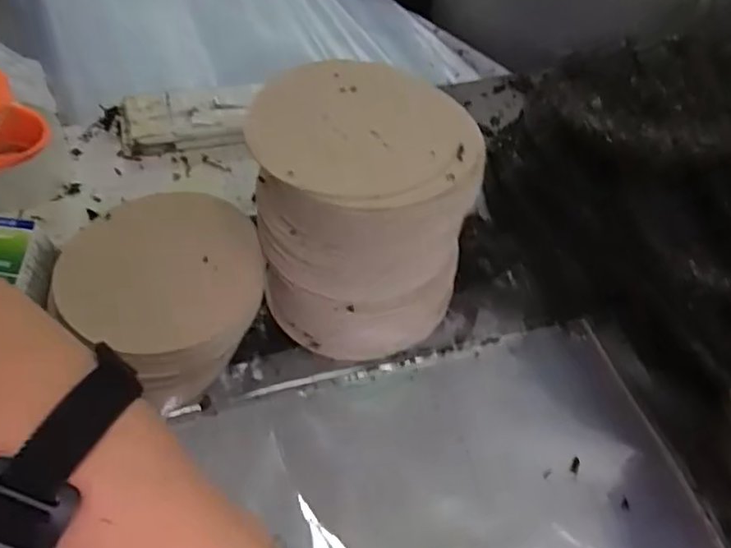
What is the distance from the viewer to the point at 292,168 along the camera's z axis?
0.442 meters

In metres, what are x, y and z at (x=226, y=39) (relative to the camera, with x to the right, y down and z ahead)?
(-0.221, -0.374, 1.025)

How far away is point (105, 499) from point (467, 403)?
1.092 ft

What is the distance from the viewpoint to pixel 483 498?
0.489 m

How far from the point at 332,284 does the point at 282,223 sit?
59 millimetres

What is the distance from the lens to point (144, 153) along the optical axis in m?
0.640

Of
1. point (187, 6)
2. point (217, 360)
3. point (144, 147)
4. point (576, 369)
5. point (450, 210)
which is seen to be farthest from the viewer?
point (187, 6)

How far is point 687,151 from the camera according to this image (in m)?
0.483

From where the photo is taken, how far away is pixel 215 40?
102.9cm

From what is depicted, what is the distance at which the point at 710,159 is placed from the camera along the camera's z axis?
493 mm

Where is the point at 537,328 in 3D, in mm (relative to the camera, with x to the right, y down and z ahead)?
(154, 48, 571)

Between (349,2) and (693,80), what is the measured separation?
25.28 inches

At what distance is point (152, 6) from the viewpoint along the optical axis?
1035 mm

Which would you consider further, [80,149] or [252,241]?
[80,149]

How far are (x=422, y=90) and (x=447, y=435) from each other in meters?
0.274

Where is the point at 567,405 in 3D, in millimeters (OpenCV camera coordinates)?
(166, 107, 522)

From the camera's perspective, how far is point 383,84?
0.513 m

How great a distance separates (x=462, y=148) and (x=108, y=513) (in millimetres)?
330

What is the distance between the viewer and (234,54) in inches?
40.88

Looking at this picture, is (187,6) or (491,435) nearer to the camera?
(491,435)

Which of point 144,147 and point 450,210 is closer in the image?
point 450,210

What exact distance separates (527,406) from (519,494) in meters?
0.070

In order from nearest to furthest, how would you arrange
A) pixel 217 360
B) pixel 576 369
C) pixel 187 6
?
pixel 217 360, pixel 576 369, pixel 187 6
